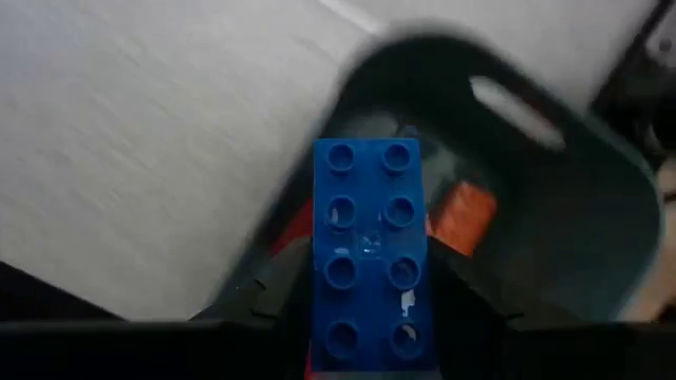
How far is the long blue eight-stud brick from where the picture was taken?
[a] 0.027 m
[b] 0.050 m
[c] 0.094 m

c

Euclidean distance, fingertips → the grey-blue bin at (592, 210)?
[a] 0.335 m
[b] 0.181 m

b

The gripper needs to line up with the long blue eight-stud brick; what side-to-side move does that take?

Left: 0.002 m.

